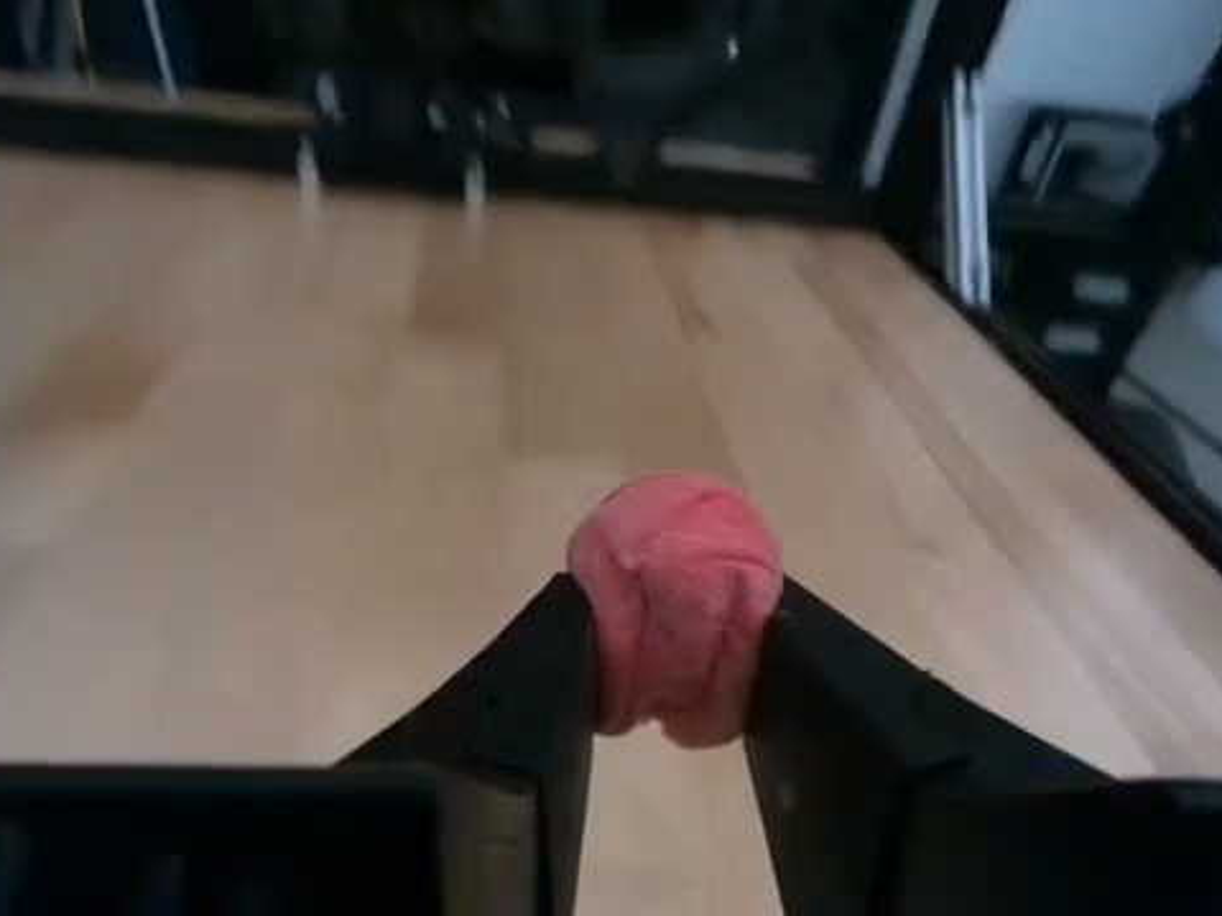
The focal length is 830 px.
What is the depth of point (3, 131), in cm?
51.8
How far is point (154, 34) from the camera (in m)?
0.769
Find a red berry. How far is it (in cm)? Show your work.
Position in the image: (674, 605)
Opposite edges: (656, 476), (710, 746)
Size in the image = √((710 − 656)² + (746 − 476)²) = 275 px
Actual size ≈ 3.2 cm
Distance from the camera = focal length × actual size ÷ size in the image = 830 × 3.2 ÷ 275 = 9.7 cm
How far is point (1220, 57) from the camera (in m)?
0.559
